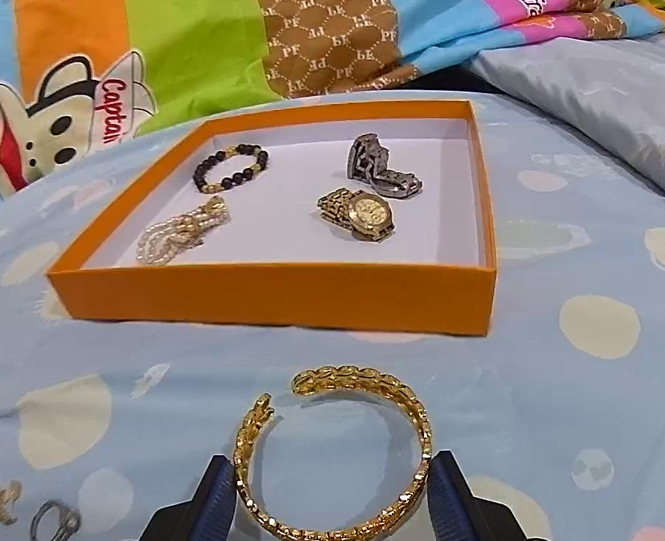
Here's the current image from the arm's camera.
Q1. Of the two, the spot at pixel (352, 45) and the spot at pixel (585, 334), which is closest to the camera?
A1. The spot at pixel (585, 334) is the nearer one.

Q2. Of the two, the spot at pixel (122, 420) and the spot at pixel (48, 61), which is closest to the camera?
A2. The spot at pixel (122, 420) is the nearer one.

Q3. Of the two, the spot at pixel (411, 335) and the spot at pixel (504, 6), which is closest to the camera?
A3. The spot at pixel (411, 335) is the nearer one.

